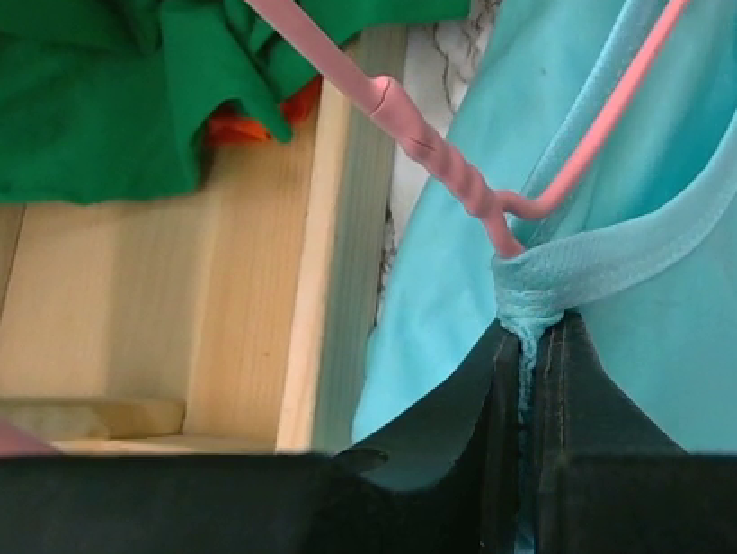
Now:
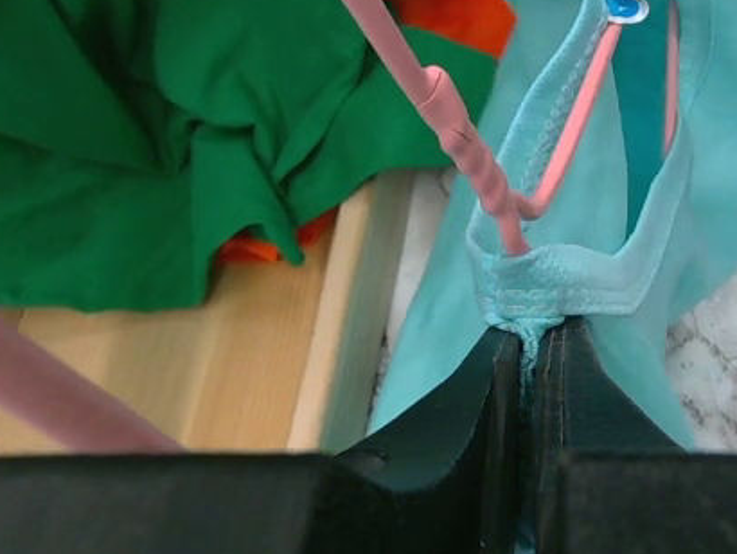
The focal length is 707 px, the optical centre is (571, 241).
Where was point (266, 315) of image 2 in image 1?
[266, 197]
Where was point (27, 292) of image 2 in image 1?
[19, 187]
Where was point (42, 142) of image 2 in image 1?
out of view
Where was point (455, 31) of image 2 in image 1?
out of view
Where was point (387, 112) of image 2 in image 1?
out of view
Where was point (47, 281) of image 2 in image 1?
[38, 175]
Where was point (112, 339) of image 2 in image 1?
[116, 229]
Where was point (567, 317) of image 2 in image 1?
moved
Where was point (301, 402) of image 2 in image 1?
[301, 284]
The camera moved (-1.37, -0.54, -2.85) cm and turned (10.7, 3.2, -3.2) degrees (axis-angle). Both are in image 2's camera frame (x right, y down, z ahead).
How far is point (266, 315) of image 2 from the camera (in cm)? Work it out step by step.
Same point in image 1: (266, 197)
Lens distortion: small
Without the rotation = (266, 197) rotated by (-10.7, -3.2, 3.2) degrees = (216, 311)
Disparity in x = 216 - 266 = -50 px
Pixels from centre = 216 - 571 = -355 px
Depth = (focal length * move right - pixels from centre * move ahead) / disparity = (707 * (-1.37) - (-355) * (-2.85)) / (-50) = (-968.59 - 1011.75) / (-50) = -1980.34 / (-50) = 39.6 cm
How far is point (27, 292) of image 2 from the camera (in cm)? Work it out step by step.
Same point in image 1: (19, 187)
Lens distortion: too large to triangulate
Depth by eye ≈ 37.4 cm
